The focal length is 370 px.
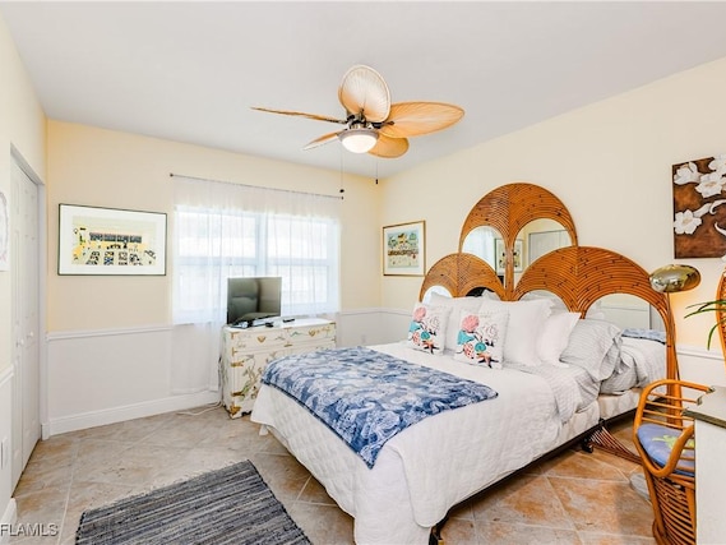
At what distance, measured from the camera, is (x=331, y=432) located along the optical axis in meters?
2.02

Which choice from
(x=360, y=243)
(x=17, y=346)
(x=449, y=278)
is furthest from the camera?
(x=360, y=243)

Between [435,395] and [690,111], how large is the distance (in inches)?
99.0

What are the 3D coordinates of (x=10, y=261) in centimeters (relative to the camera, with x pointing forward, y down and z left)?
(220, -7, 202)

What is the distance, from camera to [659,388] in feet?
8.43

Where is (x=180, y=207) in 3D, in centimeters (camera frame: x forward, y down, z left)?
(386, -67, 187)

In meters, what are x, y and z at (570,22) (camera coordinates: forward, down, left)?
(1.90, -1.32, -1.11)

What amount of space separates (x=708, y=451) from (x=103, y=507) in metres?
3.04

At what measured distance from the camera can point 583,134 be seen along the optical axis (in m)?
2.93

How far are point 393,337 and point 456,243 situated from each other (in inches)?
65.2

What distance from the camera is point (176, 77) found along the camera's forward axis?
2554 mm

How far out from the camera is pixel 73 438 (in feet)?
10.5

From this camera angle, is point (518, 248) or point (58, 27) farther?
point (518, 248)

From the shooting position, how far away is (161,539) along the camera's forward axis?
1954mm

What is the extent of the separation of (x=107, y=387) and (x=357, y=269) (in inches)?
118

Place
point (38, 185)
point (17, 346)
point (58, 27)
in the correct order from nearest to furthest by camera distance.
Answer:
point (58, 27) < point (17, 346) < point (38, 185)

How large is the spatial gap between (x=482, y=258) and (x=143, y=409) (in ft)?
12.1

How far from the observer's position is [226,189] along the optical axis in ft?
13.4

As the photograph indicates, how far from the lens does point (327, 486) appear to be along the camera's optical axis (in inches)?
81.0

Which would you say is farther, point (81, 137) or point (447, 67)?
point (81, 137)

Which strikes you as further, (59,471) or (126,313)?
(126,313)

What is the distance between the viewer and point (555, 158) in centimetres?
313

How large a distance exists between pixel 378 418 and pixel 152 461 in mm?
2027
